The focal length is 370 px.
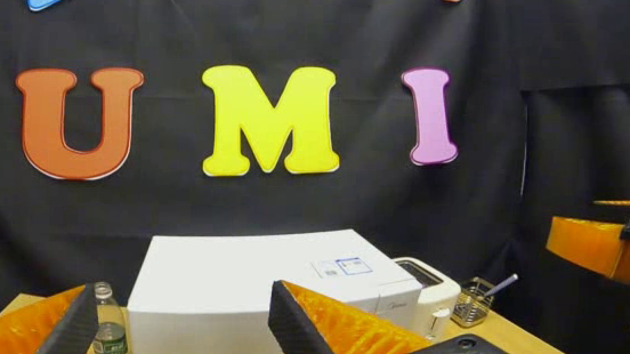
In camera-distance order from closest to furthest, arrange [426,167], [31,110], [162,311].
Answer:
[162,311]
[31,110]
[426,167]

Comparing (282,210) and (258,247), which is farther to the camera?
(282,210)

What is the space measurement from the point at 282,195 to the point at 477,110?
0.657m

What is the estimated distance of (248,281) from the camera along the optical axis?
46.6cm

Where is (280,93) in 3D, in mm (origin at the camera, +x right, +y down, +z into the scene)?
(-77, -222, 834)

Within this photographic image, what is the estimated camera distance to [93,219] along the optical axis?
687 mm

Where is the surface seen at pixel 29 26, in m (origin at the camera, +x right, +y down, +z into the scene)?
(-0.625, -0.382, 0.565)

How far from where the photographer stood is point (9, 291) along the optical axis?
24.57 inches

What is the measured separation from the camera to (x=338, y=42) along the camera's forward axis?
87.3cm

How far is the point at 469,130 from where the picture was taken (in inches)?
40.43

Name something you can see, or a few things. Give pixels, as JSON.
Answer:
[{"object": "small clear bottle", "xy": [111, 336]}]

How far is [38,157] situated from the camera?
2.031 ft

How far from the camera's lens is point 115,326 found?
1.470ft

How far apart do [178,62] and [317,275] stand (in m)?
0.586

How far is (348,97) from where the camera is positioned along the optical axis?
900 millimetres

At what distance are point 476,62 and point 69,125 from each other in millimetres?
1134

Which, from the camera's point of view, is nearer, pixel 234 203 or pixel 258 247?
pixel 258 247

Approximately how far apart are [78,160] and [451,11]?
1.134m
